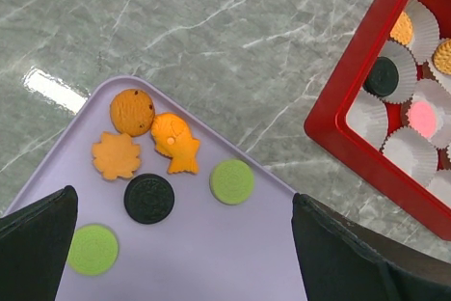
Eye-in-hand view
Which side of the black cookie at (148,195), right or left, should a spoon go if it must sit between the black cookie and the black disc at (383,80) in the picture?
right

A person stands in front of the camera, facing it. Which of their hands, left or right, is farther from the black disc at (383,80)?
right

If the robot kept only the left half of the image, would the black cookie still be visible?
yes

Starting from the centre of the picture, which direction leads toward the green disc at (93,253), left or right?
left

